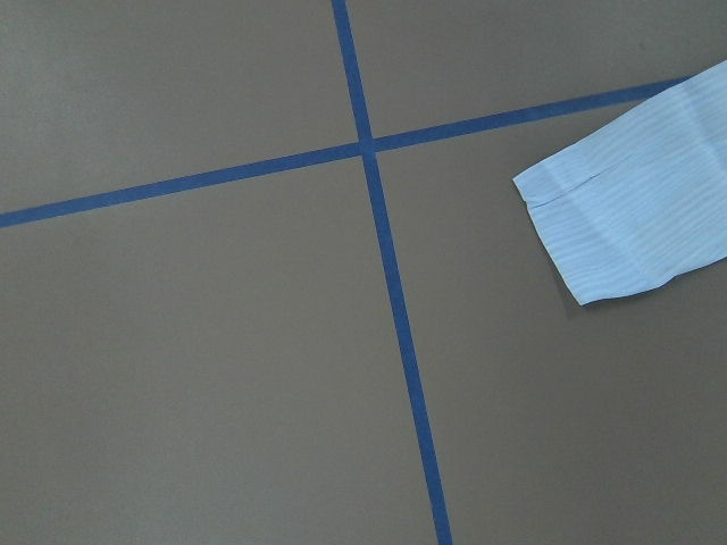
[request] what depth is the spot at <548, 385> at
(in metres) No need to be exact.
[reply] 0.37m
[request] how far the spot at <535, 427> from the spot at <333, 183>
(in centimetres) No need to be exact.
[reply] 22cm
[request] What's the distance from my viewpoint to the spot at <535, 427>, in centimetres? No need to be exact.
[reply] 37cm
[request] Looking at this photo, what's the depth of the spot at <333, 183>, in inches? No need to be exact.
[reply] 15in
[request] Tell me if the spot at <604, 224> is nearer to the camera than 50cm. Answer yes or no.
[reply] yes
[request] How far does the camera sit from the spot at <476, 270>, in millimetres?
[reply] 373mm
